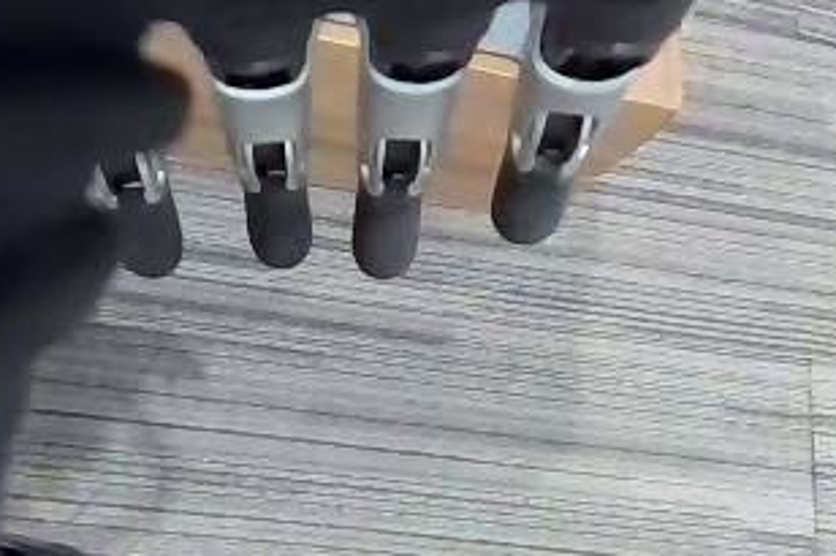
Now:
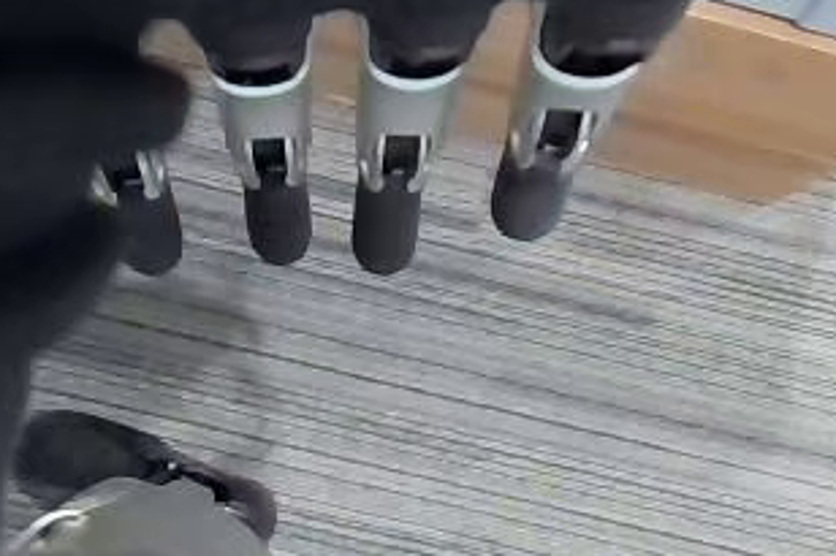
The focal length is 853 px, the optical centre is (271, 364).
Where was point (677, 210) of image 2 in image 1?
[460, 232]
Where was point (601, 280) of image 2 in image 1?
[396, 305]
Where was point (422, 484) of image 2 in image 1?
[241, 524]
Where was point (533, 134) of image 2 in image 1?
on the gripper
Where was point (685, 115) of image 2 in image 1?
[445, 146]
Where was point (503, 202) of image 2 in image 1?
on the gripper
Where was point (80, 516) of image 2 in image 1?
out of view
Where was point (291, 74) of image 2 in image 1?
on the gripper
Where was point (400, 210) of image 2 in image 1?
on the gripper
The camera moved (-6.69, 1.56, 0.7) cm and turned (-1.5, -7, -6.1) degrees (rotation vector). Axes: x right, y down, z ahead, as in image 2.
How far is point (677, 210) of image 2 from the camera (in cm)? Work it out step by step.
Same point in image 1: (460, 232)
Lens distortion: small
Without the rotation = (460, 232) rotated by (1.5, 7, 6.1) degrees = (589, 231)
Parallax in x = 589 - 677 = -88 px
Pixels from centre = 589 - 271 = 318 px
Depth = (focal length × move right - pixels from centre × move ahead) / parallax = (853 × (-6.69) - 318 × 0.7) / (-88) = (-5706.57 - 222.6) / (-88) = -5929.17 / (-88) = 67.4 cm
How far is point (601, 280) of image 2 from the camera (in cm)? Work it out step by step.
Same point in image 1: (396, 305)
Lens distortion: small
Without the rotation = (396, 305) rotated by (1.5, 7, 6.1) degrees = (512, 300)
Parallax in x = 512 - 601 = -89 px
Pixels from centre = 512 - 271 = 241 px
Depth = (focal length × move right - pixels from centre × move ahead) / parallax = (853 × (-6.69) - 241 × 0.7) / (-89) = (-5706.57 - 168.7) / (-89) = -5875.27 / (-89) = 66.0 cm
